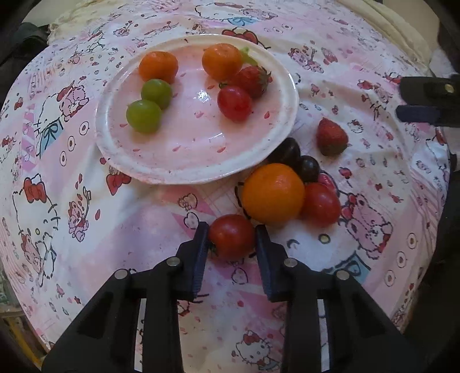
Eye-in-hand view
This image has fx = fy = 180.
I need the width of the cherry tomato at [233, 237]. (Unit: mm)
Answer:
28 mm.
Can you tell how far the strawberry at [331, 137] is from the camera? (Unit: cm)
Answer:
13.1 cm.
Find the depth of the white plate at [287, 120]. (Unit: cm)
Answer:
13.2 cm.
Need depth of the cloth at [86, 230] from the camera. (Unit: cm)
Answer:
10.9 cm.
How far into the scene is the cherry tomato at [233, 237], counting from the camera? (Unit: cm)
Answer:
10.4 cm.
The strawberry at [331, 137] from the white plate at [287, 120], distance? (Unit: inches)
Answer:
1.7 in.
